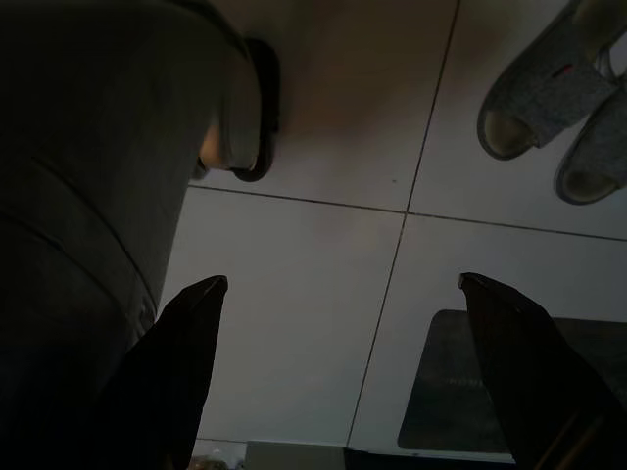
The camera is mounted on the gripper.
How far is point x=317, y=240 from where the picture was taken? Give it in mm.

Around 600 mm.

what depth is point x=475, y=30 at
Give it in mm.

Around 472 mm.

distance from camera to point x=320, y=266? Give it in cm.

Around 62 cm.

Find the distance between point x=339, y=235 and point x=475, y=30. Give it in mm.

Around 316 mm.

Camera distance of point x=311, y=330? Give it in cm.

Around 66 cm.

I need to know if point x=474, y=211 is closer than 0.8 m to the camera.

Yes.

